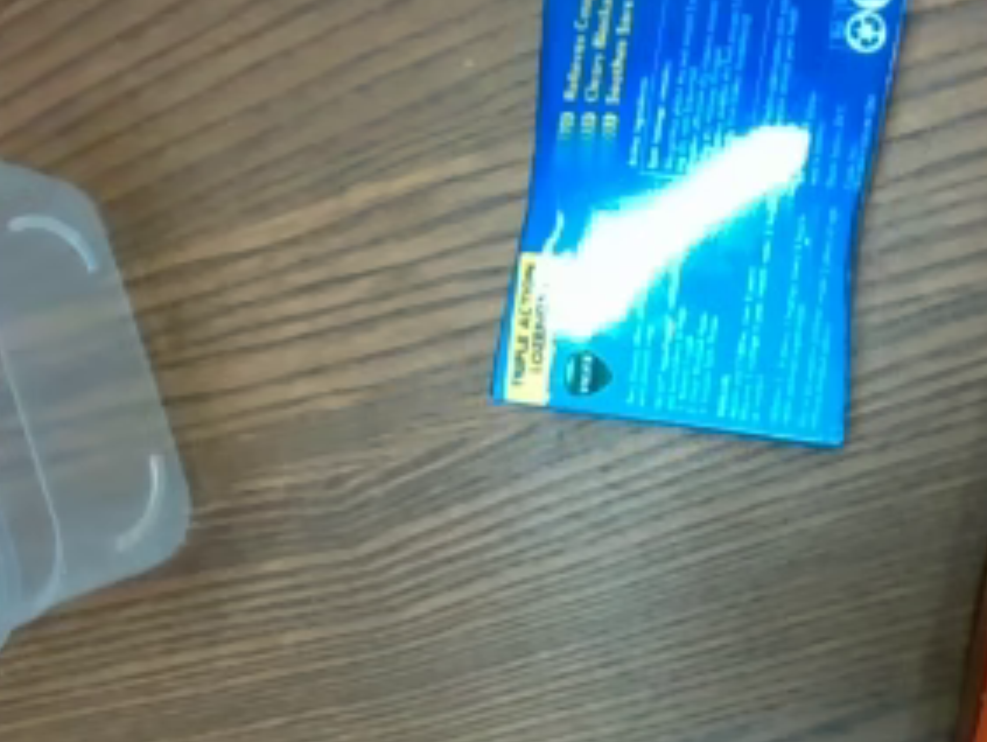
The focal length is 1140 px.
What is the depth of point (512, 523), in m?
0.298
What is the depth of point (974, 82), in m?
0.270
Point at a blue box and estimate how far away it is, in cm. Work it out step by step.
Location: (715, 36)
Edges: (537, 152), (863, 195)
Apparent span = √((863 - 537)² + (195 - 152)²) = 329 px
Physical span ≈ 7.3 cm
Distance from the camera = focal length · physical span / apparent span = 1140 · 7.3 / 329 = 25.3 cm
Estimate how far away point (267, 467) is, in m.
0.313
